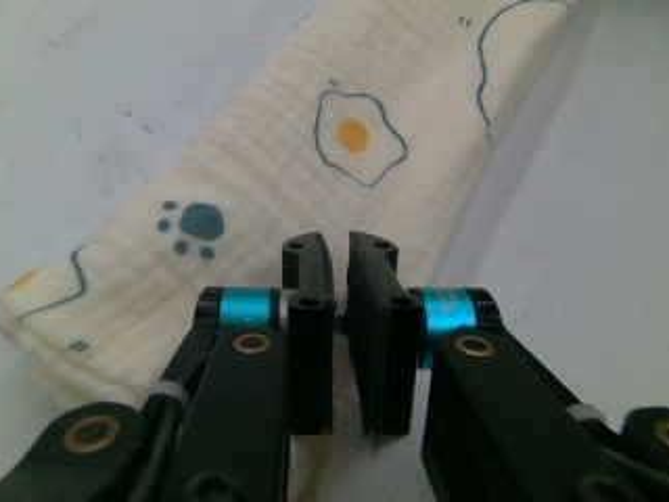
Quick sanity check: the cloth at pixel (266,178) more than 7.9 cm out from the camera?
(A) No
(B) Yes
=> B
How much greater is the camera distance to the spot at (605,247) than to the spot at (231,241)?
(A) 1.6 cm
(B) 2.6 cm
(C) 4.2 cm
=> C
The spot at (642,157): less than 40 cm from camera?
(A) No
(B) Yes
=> B
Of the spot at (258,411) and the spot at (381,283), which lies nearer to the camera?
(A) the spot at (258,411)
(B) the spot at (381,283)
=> A
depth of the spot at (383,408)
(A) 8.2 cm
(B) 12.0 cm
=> A
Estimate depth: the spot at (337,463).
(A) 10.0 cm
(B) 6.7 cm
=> A
